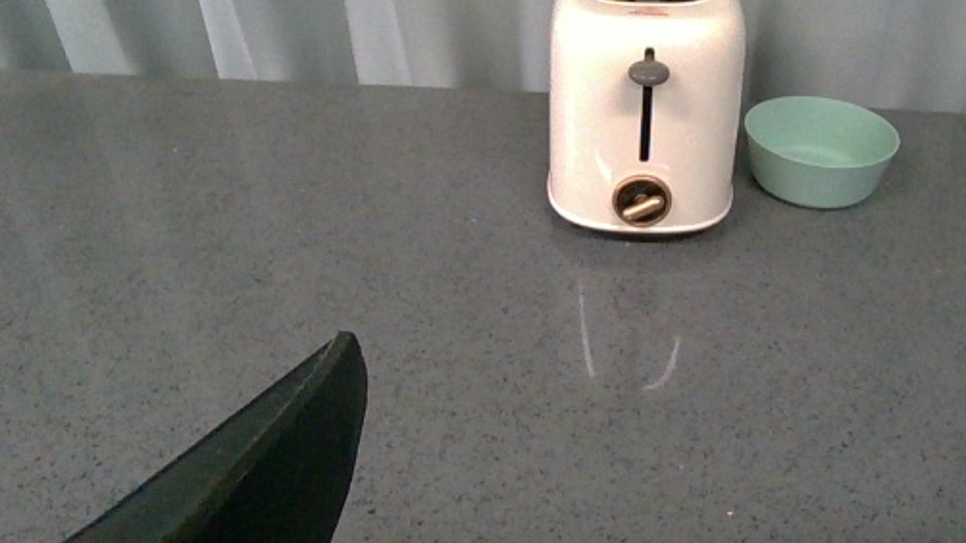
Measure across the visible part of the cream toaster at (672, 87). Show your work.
Actual size ≈ 12.3 cm
Edges: (551, 83), (739, 90)
Size in pixels = √((739 - 551)² + (90 - 83)²) = 188 px
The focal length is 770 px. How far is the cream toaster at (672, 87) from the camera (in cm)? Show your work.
Distance = focal length × actual size / size in pixels = 770 × 12.3 / 188 = 50.4 cm
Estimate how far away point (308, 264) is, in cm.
53.2
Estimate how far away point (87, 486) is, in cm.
37.3
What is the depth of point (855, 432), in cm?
40.7
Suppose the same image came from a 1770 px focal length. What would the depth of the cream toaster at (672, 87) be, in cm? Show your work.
Distance = focal length × actual size / size in pixels = 1770 × 12.3 / 188 = 115.8 cm
